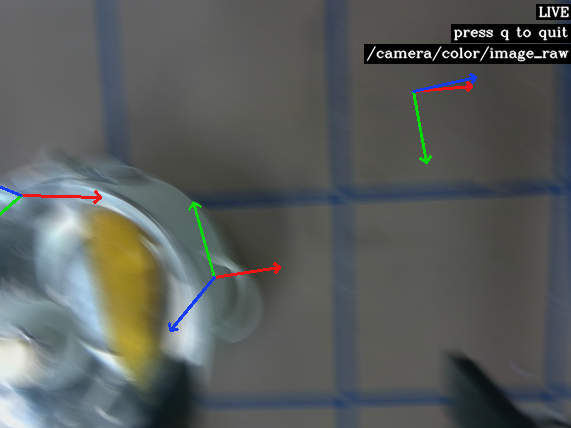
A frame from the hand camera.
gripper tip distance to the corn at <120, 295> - 10.7 inches
